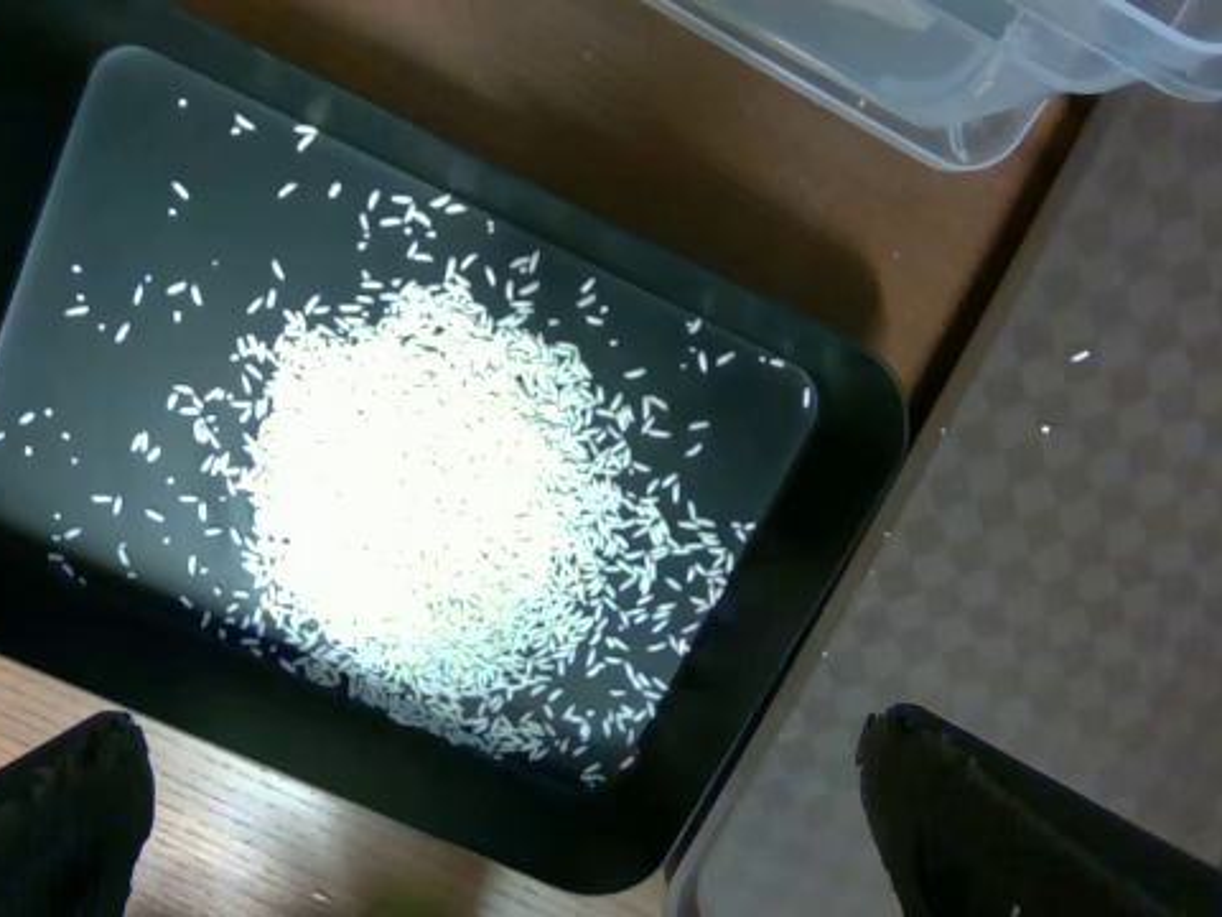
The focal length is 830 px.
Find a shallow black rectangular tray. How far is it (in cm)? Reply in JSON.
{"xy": [581, 839], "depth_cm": 27.8}
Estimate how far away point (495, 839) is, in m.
0.26
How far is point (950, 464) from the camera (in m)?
0.27
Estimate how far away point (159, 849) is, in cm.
30.1
